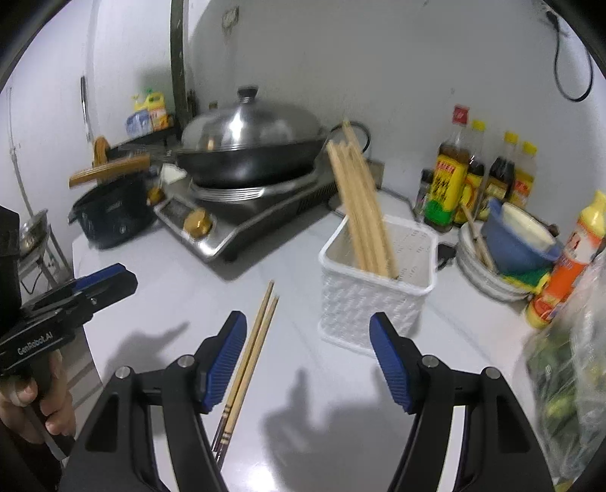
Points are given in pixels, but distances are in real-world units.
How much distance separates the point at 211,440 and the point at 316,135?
1.551 feet

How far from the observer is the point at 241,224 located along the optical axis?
30.8 centimetres

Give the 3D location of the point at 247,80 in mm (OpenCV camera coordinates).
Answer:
(-207, -609, 634)

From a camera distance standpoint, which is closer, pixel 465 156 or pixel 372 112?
pixel 465 156

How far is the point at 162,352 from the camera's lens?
0.23m

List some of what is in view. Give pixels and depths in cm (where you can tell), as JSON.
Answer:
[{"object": "plastic bag", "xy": [564, 371]}, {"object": "white perforated utensil basket", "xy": [373, 291], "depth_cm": 17.9}, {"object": "orange bottle", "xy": [568, 265]}]

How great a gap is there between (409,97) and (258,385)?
613 millimetres

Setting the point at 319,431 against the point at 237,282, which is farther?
the point at 237,282

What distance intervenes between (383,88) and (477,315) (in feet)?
1.71

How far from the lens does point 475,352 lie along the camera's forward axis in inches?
8.60

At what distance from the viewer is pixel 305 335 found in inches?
10.34

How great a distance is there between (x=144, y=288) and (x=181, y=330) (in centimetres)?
12.9

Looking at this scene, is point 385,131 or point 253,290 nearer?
point 253,290

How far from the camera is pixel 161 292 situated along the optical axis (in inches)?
12.31

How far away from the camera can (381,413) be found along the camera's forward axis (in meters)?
0.18

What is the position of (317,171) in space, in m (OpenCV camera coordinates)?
(0.023, -0.164, 0.445)

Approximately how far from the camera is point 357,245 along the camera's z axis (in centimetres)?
23.4

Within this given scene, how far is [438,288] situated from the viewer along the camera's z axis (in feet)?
1.02
